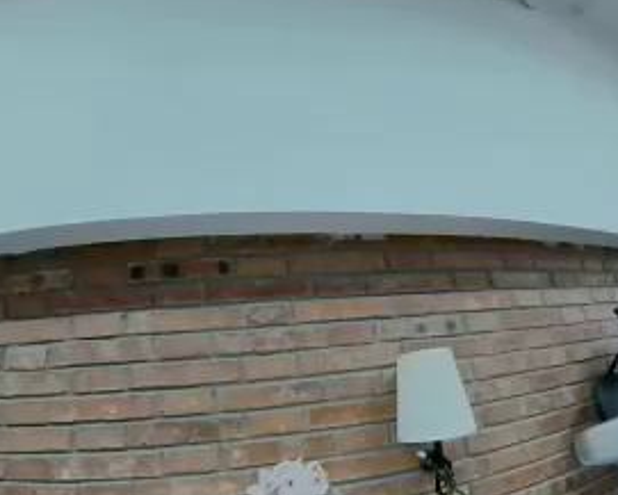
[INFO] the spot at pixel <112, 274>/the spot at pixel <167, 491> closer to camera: the spot at pixel <167, 491>
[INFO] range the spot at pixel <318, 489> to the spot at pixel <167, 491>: 30.8 cm
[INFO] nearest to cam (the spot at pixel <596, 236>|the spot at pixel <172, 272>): the spot at pixel <172, 272>
